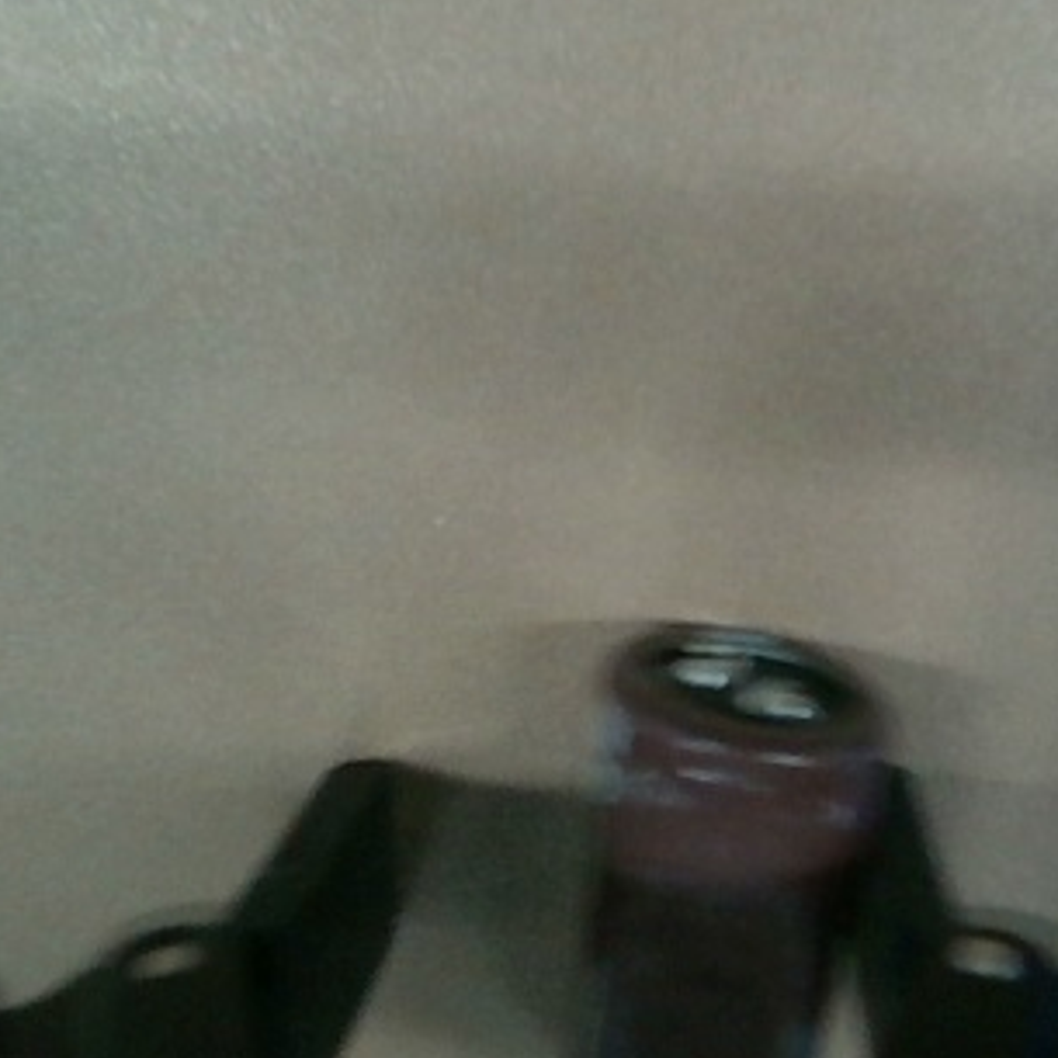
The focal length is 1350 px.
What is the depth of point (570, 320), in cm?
14.6
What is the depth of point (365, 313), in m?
0.146
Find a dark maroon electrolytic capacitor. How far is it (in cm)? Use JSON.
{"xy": [740, 730], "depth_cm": 13.0}
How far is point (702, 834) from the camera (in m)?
0.127
